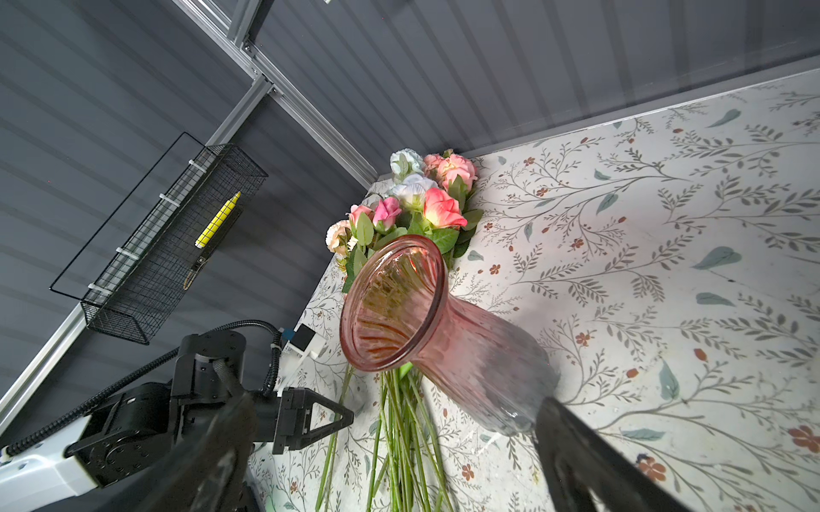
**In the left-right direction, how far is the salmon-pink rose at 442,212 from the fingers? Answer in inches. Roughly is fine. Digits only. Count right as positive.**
+3

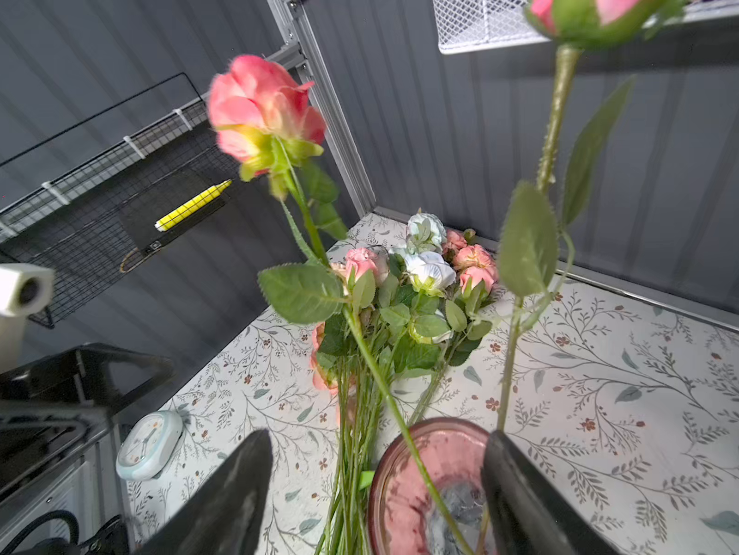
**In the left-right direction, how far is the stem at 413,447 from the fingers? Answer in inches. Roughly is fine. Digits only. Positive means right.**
+1

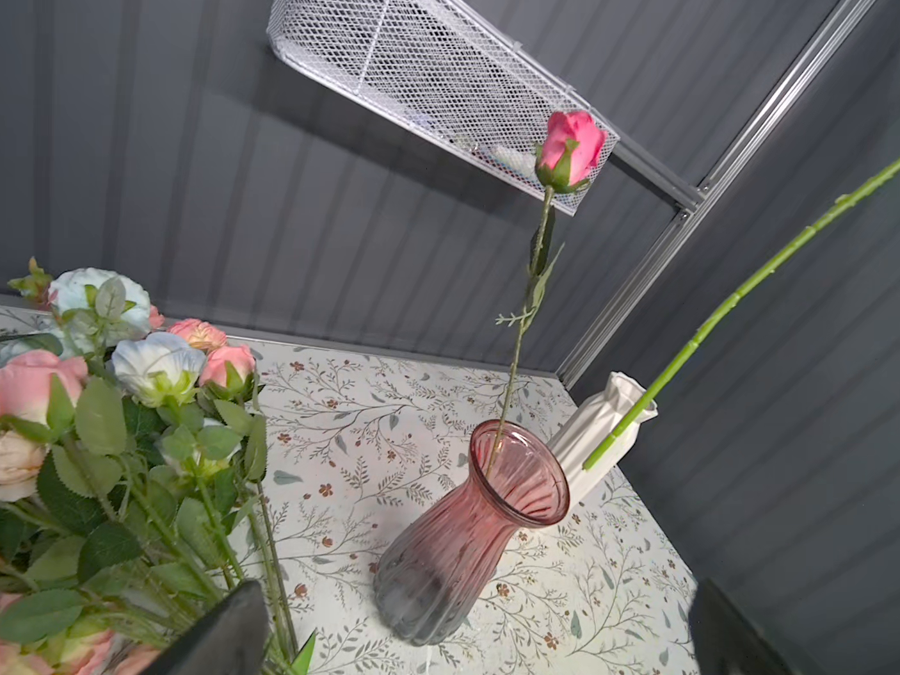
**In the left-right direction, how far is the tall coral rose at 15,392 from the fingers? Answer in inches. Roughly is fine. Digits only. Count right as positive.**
-12

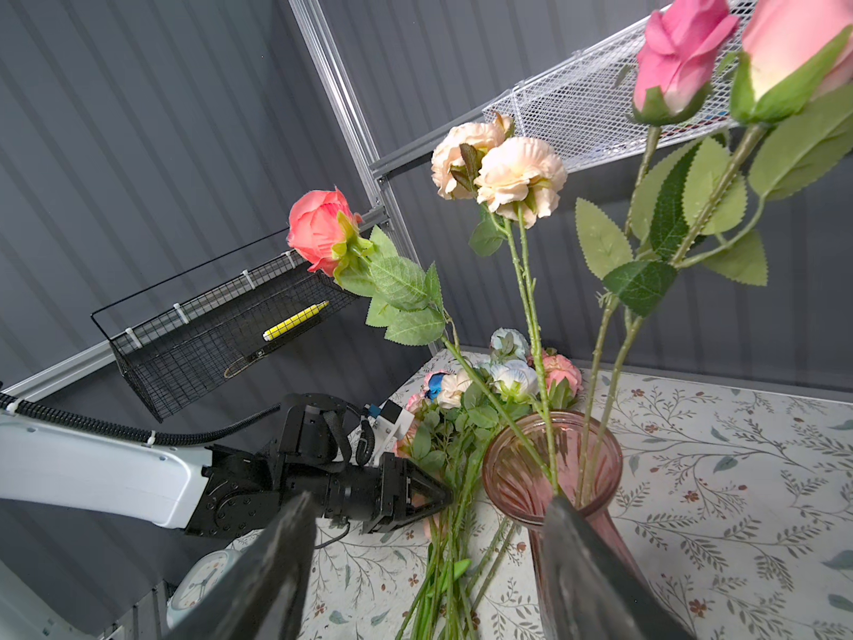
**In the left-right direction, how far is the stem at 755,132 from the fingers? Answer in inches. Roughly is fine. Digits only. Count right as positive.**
+6

